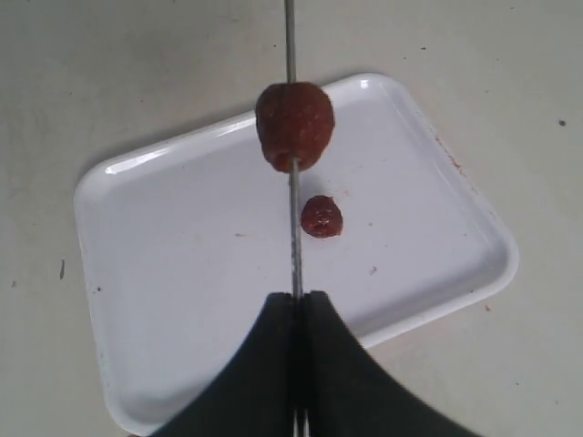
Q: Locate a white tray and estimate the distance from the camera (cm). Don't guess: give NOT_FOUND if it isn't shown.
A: <182, 272>, 29.6 centimeters
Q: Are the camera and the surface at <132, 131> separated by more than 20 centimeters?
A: Yes.
